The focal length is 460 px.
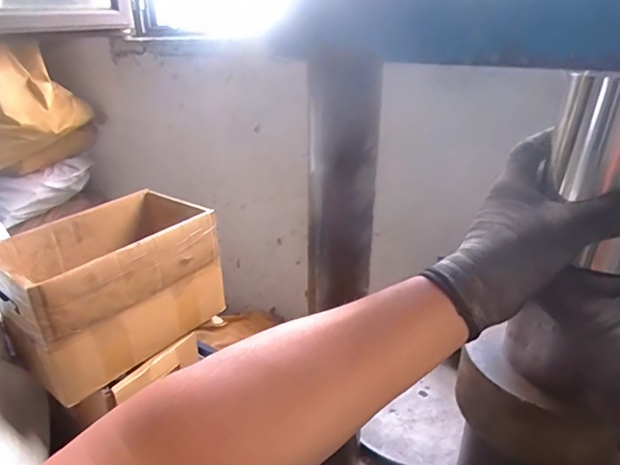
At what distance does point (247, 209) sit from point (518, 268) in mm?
996

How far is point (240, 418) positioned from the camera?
268 mm

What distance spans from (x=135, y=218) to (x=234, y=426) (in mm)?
647

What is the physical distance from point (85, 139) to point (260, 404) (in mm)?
1355

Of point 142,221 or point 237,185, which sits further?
point 237,185

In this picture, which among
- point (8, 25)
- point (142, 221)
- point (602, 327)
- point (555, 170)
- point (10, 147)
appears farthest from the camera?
point (10, 147)

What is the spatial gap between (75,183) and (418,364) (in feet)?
4.270

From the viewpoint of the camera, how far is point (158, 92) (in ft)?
4.089

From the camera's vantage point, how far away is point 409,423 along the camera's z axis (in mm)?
648

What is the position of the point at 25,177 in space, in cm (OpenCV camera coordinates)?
(-82.6, -15.9, 128.1)

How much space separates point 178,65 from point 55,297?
0.797m

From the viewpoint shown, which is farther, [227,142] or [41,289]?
[227,142]

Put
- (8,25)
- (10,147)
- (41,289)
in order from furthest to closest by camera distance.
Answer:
(10,147) → (8,25) → (41,289)

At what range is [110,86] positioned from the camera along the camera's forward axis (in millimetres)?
1253

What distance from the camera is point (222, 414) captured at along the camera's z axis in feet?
0.866

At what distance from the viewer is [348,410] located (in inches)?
11.63

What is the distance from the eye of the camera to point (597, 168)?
13.60 inches

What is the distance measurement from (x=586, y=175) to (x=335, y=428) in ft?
0.835

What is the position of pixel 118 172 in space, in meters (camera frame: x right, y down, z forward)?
(-0.622, -0.194, 1.455)

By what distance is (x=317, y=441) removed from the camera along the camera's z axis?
0.287 metres

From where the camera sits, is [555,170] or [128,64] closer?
[555,170]

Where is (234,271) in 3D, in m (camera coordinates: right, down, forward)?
(-0.232, 0.117, 1.383)

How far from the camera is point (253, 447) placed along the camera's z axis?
26.8cm
